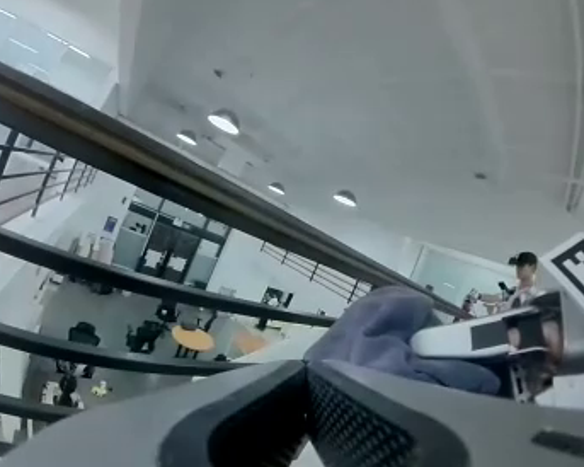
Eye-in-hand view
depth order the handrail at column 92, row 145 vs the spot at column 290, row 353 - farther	the spot at column 290, row 353
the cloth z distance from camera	8 in
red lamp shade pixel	not in frame
